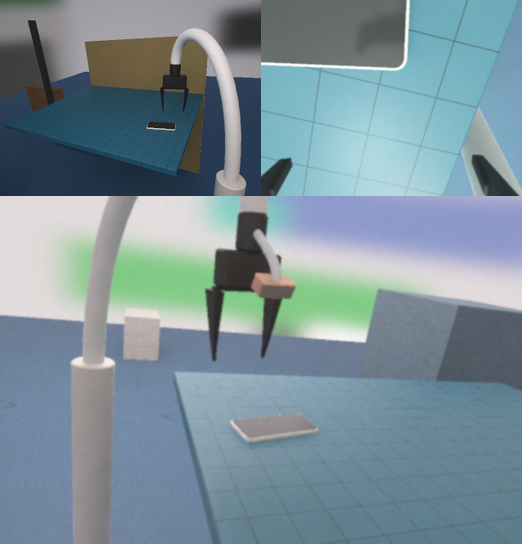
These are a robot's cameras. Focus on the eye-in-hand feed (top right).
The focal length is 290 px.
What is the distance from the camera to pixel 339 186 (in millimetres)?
312

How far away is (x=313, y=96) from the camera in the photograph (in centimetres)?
27.2

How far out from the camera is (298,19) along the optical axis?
23.8cm

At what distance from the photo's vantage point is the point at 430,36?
0.804 feet

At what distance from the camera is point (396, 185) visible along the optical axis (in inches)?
12.12

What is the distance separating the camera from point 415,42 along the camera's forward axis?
24.8 cm

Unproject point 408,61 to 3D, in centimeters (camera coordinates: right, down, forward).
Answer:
(1.5, -3.2, 25.4)

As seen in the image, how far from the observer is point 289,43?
0.806 ft

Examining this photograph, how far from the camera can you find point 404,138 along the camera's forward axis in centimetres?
28.5

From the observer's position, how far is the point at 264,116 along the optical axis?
0.930 feet
